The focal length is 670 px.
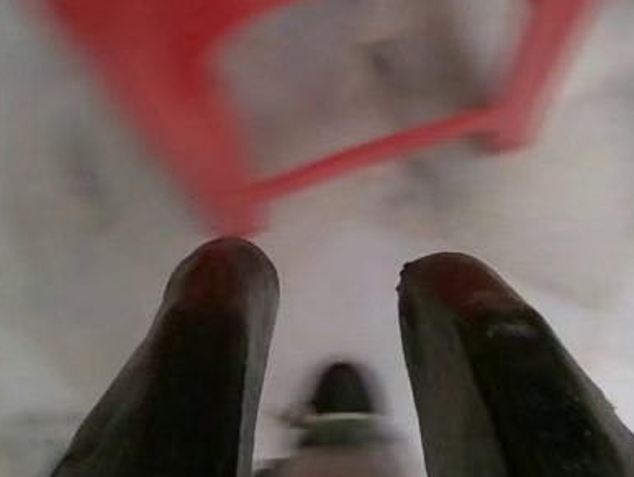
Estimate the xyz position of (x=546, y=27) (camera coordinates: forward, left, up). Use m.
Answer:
(0.381, -0.129, 0.120)

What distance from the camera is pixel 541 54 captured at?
42.7cm

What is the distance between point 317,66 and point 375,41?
6.6 centimetres

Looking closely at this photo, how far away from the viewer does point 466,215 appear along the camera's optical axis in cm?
66.0

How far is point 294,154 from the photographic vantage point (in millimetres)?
689

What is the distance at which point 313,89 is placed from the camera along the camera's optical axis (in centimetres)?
69.5

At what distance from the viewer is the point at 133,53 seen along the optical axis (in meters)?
0.237

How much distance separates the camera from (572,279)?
0.650 m

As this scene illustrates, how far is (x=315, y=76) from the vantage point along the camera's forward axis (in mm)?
696

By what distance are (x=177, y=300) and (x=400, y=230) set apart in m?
0.594

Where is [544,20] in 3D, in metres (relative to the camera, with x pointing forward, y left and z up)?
(0.372, -0.125, 0.120)

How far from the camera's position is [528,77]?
0.468m

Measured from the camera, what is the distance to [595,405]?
0.066 metres

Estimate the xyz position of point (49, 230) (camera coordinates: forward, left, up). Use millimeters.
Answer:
(709, 291, 9)
